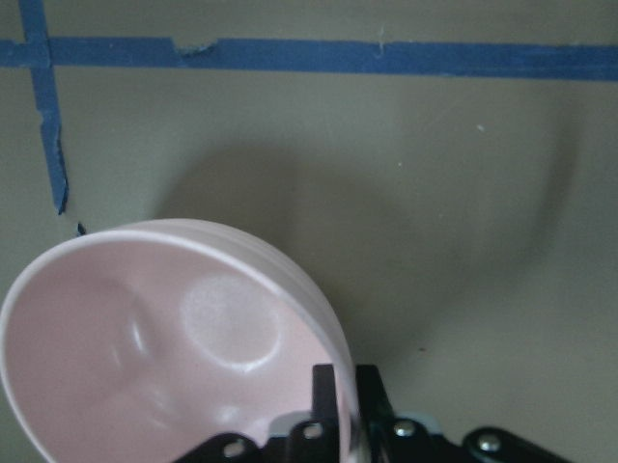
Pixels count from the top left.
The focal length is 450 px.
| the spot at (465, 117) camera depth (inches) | 5.7 |
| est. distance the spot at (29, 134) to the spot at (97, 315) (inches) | 3.1 |
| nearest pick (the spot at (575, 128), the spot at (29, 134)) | spot at (575, 128) |
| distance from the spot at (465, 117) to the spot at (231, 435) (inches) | 4.6 |
